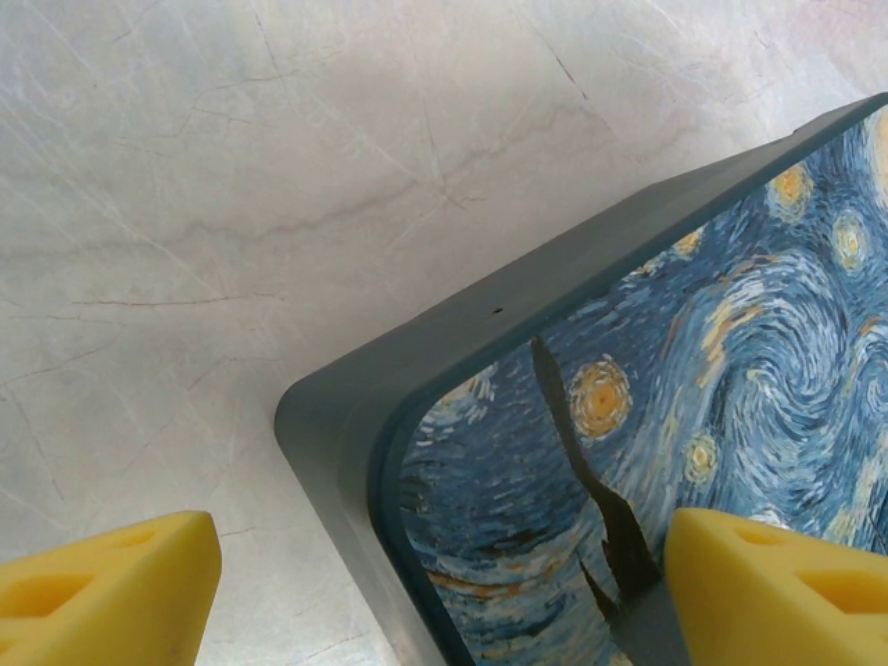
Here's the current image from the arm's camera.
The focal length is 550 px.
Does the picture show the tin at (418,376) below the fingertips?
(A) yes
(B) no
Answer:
(B)
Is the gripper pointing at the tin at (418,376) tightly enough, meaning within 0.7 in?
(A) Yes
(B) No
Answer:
(B)
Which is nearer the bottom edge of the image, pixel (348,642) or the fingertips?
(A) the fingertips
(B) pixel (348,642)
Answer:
(B)
